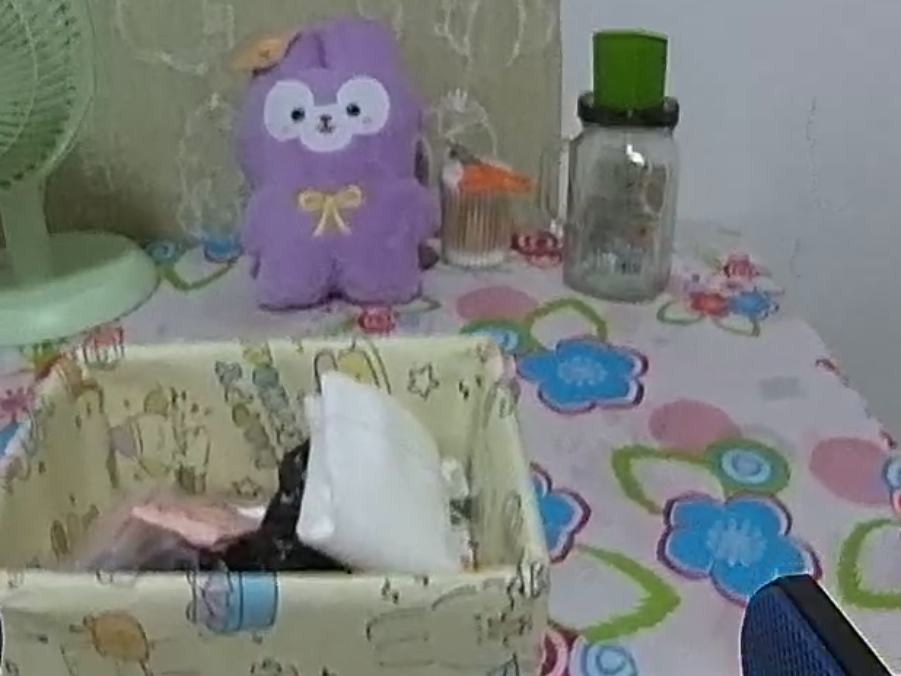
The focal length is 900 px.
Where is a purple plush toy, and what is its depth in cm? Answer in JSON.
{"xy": [340, 211], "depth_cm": 61.4}
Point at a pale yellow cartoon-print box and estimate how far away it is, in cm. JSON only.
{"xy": [226, 665], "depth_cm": 27.1}
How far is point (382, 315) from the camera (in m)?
0.623
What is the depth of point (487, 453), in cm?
34.1
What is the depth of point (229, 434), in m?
0.402
